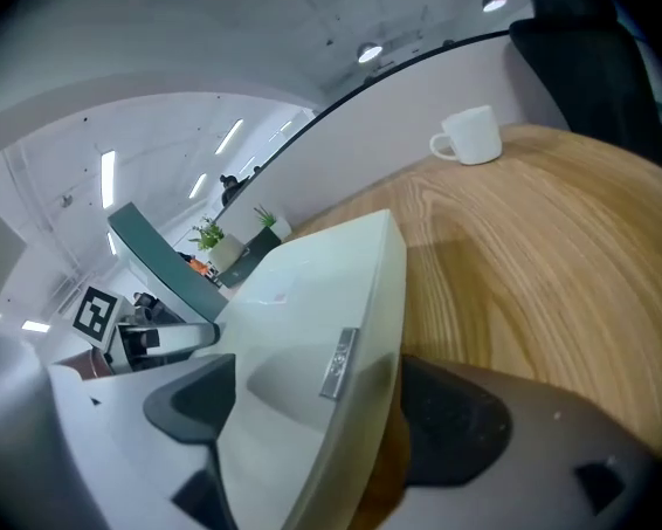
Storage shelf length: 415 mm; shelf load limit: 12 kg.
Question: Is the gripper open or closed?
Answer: Closed around a pale object

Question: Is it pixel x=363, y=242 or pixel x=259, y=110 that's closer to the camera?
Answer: pixel x=363, y=242

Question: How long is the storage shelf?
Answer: 415 mm

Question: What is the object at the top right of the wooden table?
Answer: It is a white mug with a handle.

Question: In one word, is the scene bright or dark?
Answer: Bright

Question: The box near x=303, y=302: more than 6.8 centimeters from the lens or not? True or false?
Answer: true

